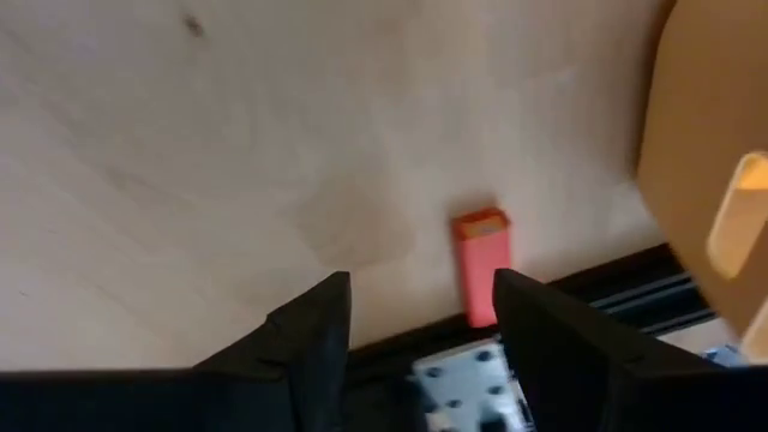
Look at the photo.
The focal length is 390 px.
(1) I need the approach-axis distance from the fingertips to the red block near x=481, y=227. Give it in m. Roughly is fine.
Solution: About 0.07 meters
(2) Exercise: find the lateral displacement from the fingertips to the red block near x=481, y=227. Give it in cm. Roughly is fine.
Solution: Right: 3 centimeters
